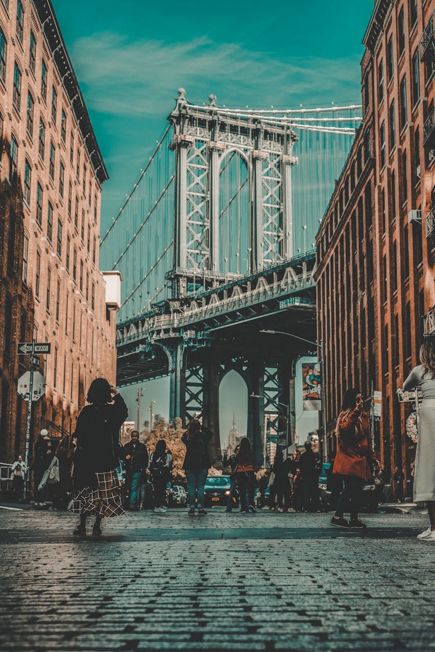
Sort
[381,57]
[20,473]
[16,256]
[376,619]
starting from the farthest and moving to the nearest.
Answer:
[381,57], [16,256], [20,473], [376,619]

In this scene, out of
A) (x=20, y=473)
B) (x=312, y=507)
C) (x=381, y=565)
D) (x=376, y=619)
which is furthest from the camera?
(x=20, y=473)

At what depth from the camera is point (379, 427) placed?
40.4 metres

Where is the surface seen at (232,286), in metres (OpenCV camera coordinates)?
(1.29, -3.32, 75.69)

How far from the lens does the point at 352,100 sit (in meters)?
74.6

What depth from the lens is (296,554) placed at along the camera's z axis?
21.3 ft

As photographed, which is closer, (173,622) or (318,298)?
(173,622)

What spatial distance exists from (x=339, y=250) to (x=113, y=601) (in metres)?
51.5

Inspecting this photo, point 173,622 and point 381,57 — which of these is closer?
point 173,622

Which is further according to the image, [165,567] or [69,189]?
[69,189]

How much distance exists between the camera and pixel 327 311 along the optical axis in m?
60.0

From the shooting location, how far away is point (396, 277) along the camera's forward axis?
3816cm

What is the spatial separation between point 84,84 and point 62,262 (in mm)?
9959

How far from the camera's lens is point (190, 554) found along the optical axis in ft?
21.7

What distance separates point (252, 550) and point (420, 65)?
3016 centimetres

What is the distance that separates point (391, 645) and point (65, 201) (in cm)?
4702

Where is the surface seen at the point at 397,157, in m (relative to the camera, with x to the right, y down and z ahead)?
(7.50, -7.01, 37.47)

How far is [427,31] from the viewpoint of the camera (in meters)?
31.6

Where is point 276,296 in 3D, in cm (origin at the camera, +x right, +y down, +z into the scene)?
(458, -228, 6925)

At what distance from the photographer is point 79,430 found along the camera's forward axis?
924 cm

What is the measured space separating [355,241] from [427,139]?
18.0 meters

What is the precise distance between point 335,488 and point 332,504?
10.3 feet

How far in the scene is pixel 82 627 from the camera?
126 inches
